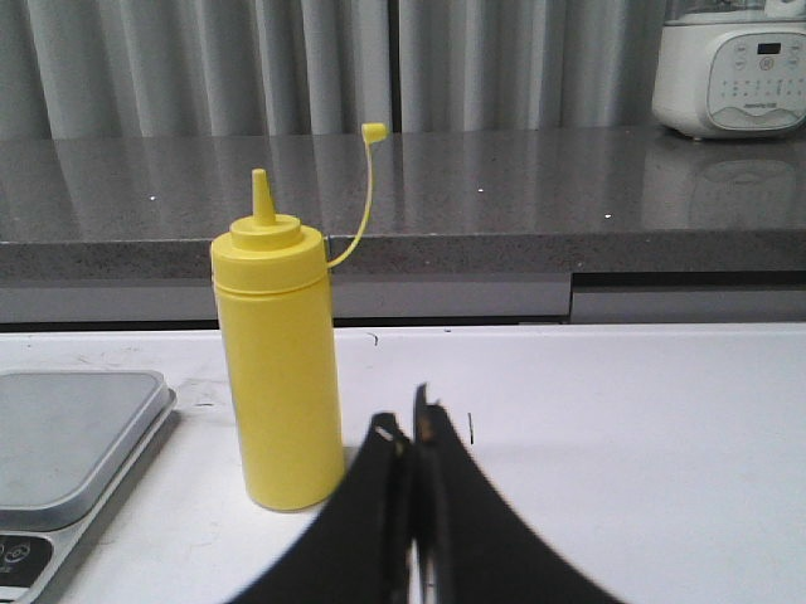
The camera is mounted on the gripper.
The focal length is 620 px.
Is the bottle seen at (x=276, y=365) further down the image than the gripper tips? no
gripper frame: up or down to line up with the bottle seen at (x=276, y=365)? down
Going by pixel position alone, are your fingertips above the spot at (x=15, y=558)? yes
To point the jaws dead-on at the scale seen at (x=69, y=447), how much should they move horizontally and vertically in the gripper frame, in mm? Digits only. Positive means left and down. (207, 156)
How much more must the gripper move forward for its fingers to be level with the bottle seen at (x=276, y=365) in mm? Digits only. 200
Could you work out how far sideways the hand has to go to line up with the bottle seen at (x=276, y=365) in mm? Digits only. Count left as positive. 71
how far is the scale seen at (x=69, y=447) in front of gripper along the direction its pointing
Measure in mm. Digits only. 226
